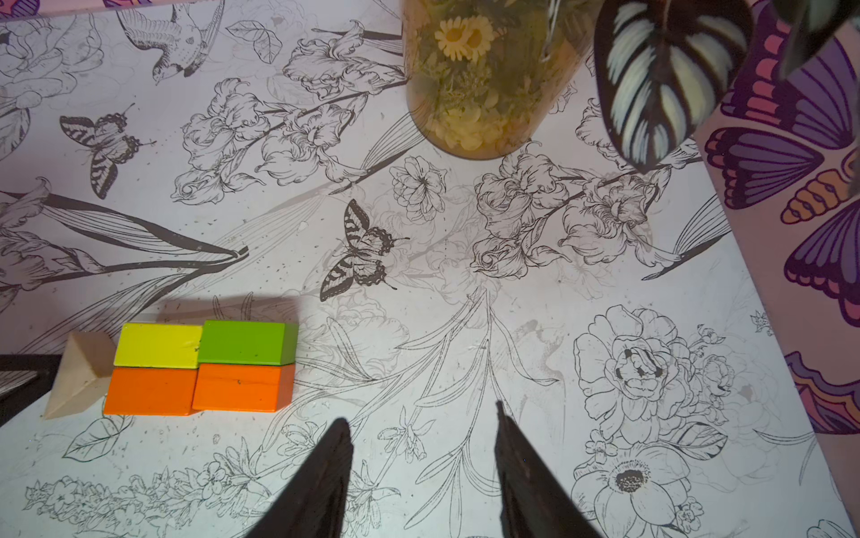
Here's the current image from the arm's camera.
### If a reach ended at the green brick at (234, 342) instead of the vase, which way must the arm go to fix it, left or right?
right

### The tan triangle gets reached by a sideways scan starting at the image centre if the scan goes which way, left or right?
left

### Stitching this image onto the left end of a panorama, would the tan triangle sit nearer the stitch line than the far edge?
no

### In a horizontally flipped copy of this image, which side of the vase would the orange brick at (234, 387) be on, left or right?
right

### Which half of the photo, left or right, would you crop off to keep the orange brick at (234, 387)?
right

